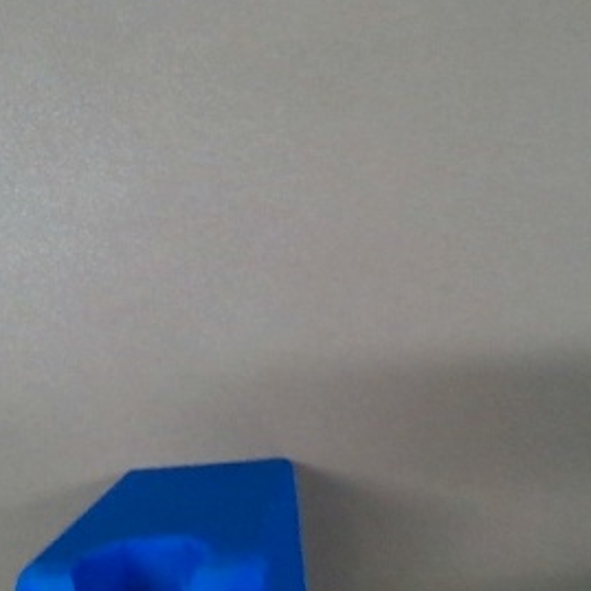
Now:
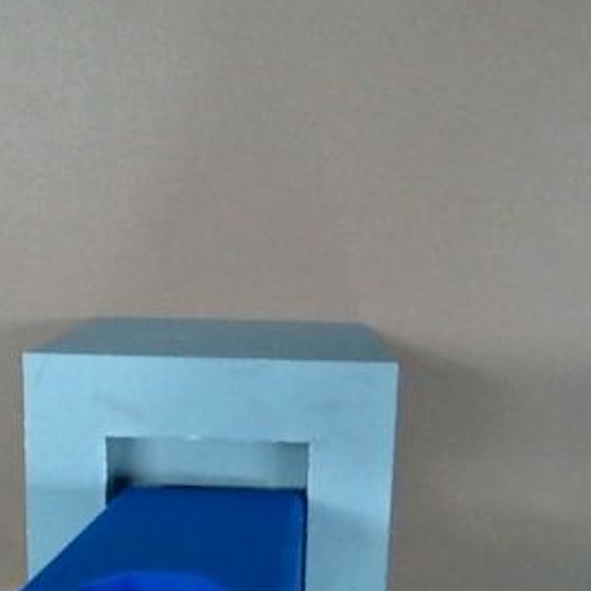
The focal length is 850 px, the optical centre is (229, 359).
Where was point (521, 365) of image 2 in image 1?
out of view
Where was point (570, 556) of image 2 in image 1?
out of view
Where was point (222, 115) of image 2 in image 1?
out of view
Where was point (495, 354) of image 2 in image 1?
out of view
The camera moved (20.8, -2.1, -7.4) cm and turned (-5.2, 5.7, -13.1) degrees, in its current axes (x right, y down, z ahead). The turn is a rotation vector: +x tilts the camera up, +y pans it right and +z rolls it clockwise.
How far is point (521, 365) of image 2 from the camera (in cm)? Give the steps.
Match in image 1: out of view, so can't triangulate
Depth by eye ≈ 26.9 cm
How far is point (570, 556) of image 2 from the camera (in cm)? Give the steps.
Match in image 1: out of view, so can't triangulate
Depth by eye ≈ 27.7 cm
